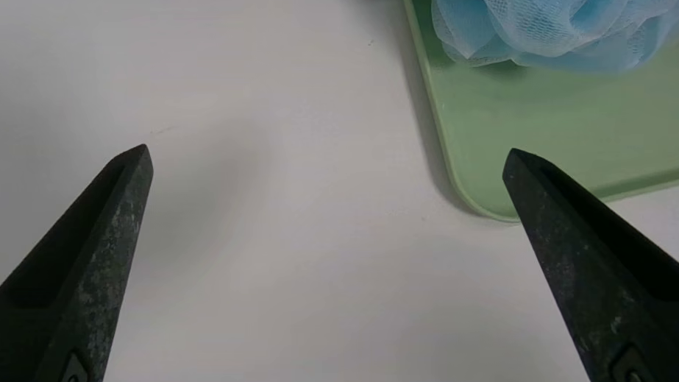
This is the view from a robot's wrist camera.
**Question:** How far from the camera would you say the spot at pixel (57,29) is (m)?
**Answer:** 0.26

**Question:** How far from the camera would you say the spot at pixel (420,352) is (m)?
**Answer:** 0.27

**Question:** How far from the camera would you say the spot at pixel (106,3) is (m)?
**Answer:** 0.26

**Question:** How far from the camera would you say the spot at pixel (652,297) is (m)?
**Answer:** 0.08

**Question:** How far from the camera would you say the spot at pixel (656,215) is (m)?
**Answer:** 0.29

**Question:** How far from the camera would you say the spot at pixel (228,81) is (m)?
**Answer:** 0.27

